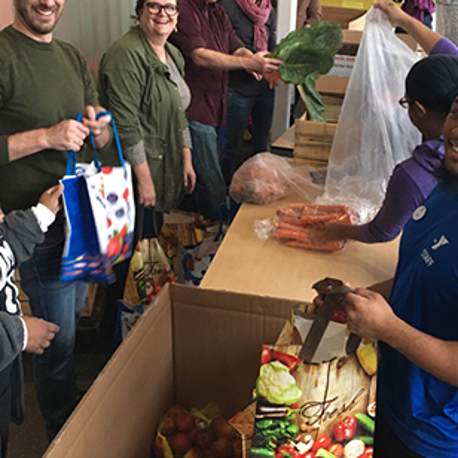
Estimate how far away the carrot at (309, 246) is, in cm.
181.9
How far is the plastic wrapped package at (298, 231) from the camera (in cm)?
191.1
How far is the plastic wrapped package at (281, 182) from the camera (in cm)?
219.1
